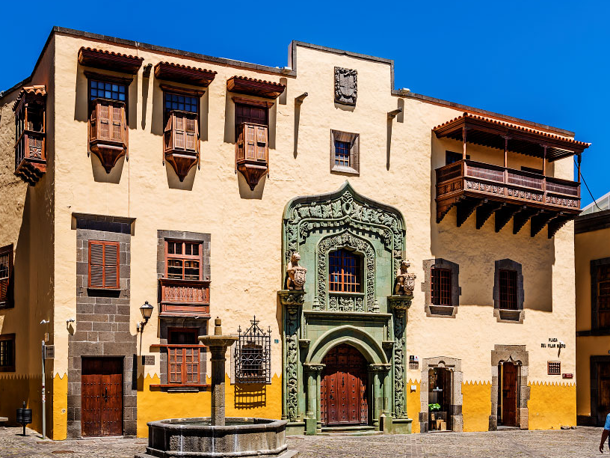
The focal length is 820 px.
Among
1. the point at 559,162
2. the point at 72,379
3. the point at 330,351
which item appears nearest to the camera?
the point at 72,379

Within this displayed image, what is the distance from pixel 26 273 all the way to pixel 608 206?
997 inches

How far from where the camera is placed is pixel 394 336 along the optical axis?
25.9 m

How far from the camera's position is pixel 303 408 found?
24.1 meters

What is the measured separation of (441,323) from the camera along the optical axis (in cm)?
2683

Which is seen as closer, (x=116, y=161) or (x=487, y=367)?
(x=116, y=161)

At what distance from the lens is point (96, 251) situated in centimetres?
2153

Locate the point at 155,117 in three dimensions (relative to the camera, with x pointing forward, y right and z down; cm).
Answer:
(2281, -416, -312)

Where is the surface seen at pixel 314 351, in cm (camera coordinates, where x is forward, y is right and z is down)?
(2443, 27, 362)

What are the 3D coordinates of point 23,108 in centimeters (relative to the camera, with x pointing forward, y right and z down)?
(2222, -771, -331)

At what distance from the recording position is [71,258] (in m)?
21.2

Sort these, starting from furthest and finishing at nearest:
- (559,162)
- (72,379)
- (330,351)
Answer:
(559,162) → (330,351) → (72,379)

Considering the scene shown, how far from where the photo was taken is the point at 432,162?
90.1 ft

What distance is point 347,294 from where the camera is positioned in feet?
82.9

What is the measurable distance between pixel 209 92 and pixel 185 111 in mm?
1096

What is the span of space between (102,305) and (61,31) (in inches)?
288

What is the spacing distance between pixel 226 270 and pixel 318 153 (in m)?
4.79

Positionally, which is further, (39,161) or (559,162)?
(559,162)

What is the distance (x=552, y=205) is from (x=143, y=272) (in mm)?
14154

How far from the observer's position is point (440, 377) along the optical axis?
27.5 meters

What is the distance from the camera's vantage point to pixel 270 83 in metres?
23.9

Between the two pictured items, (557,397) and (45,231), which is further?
(557,397)

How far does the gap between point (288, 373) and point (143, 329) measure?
461 cm
